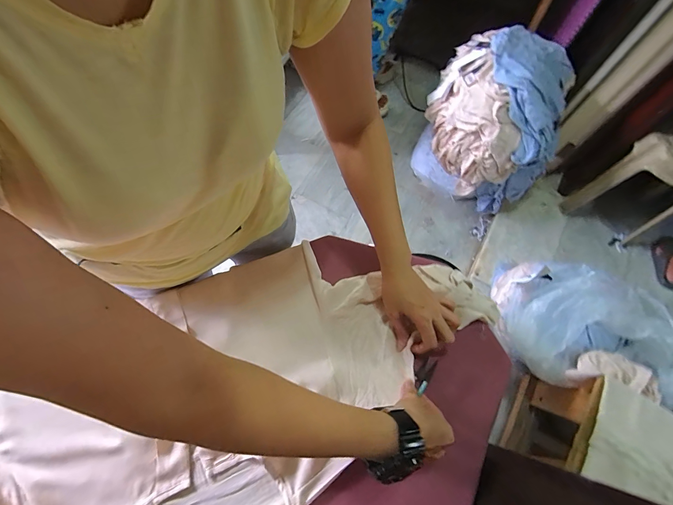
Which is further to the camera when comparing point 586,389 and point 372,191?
point 586,389

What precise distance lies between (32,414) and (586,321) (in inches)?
50.15

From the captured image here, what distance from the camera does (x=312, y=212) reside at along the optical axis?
5.074ft

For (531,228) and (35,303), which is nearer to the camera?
(35,303)

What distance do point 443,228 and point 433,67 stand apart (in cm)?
93.3

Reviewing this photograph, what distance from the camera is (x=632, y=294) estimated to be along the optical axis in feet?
3.500

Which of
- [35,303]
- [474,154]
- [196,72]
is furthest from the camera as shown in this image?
[474,154]

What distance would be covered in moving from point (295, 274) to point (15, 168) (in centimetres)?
39.9

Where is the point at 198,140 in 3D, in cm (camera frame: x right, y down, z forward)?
(-11.3, -9.2, 26.3)

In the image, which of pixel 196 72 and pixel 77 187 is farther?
pixel 196 72

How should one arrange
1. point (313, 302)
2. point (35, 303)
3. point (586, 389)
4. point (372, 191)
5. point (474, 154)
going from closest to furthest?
point (35, 303) → point (372, 191) → point (313, 302) → point (586, 389) → point (474, 154)

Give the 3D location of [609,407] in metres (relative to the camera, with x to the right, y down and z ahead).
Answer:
(0.643, 0.365, 0.757)

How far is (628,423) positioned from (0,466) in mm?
1168

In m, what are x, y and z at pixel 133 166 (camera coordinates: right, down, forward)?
(-0.143, -0.061, 0.226)

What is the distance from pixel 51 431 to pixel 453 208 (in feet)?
5.001

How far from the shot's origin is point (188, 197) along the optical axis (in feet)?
0.987

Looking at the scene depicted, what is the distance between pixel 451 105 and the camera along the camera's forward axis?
48.06 inches

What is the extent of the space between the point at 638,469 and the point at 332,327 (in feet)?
2.477

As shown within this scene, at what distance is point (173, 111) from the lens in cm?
23.0

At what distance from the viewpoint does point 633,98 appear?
1.185 meters

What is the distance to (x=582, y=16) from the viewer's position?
1197 mm

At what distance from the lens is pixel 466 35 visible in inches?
64.86

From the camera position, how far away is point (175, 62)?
8.33 inches
